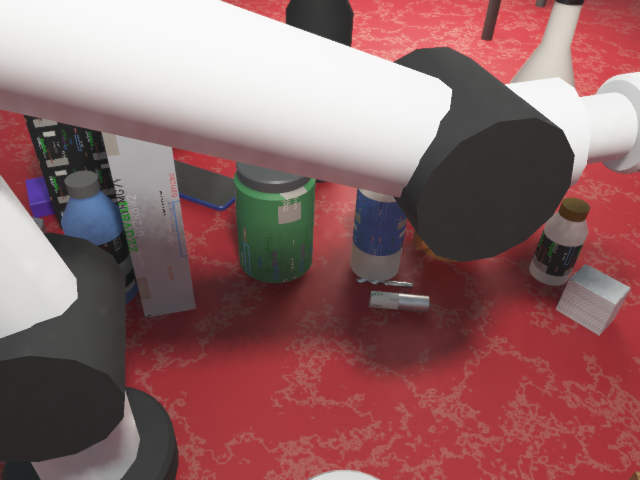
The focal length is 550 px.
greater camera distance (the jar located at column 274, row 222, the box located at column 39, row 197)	box
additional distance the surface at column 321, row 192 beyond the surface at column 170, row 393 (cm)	27.5
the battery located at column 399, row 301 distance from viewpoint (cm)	60.6
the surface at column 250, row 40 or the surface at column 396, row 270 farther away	surface at column 396, row 270
